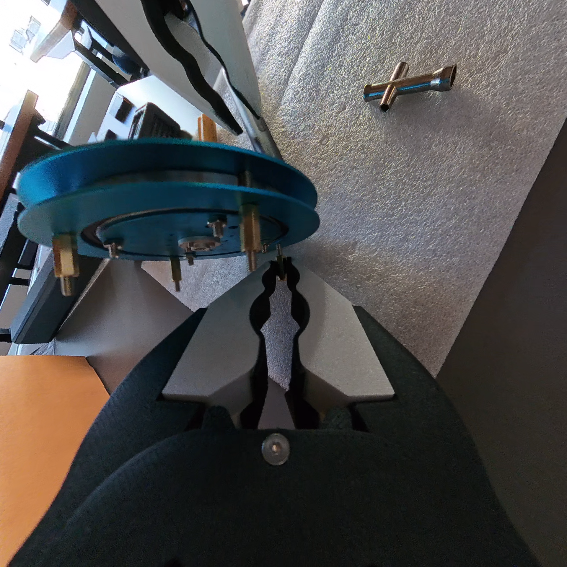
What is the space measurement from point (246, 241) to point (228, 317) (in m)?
0.030

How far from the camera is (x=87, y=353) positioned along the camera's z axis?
11.89 inches

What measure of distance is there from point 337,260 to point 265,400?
0.096 m

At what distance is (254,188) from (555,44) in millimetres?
151

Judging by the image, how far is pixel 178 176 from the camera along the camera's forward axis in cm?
6.7

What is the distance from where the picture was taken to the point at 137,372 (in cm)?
7.1

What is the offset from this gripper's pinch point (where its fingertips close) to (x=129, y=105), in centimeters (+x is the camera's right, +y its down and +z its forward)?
(-26.9, -29.7, 26.5)

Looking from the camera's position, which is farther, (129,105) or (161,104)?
(129,105)

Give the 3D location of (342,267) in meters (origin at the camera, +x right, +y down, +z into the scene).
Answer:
(0.034, -0.009, 0.136)

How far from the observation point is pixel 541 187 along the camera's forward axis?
0.097 m

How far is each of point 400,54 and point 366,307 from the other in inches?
6.03

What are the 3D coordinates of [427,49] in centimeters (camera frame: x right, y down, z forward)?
(8.1, -13.2, 13.4)

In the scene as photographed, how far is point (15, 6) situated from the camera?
2008 mm

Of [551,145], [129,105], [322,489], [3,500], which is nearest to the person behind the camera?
[322,489]

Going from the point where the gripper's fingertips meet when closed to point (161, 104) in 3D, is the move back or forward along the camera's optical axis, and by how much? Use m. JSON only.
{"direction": "forward", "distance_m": 0.186}

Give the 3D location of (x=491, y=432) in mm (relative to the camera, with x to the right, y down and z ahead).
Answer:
(79, 57, 91)

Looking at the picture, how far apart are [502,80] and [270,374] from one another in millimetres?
191

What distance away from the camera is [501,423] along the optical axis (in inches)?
3.53

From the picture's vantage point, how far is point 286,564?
0.121 ft

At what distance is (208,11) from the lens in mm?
129

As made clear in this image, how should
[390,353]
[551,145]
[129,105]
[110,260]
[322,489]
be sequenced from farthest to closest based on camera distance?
[129,105], [110,260], [551,145], [390,353], [322,489]

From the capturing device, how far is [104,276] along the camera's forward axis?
1.060 feet

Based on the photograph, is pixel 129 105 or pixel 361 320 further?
pixel 129 105

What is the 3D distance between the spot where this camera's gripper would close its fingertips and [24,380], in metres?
0.272

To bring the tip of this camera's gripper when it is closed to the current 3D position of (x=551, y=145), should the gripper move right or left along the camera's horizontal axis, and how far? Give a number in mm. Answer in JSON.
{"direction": "right", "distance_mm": 110}

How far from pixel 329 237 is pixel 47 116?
361.5cm

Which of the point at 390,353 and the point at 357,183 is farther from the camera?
the point at 357,183
